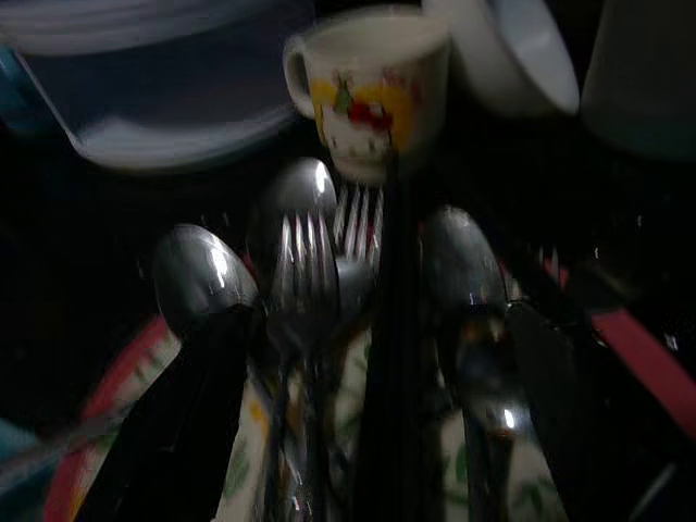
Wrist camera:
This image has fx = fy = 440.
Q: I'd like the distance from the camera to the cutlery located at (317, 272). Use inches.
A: 7.6in.
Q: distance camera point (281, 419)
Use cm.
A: 15.2cm.
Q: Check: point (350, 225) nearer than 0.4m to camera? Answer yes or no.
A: Yes.
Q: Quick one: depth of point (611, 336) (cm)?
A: 15.9cm.
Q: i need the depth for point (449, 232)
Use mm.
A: 198mm.
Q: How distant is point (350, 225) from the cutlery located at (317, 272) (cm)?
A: 3.2cm.
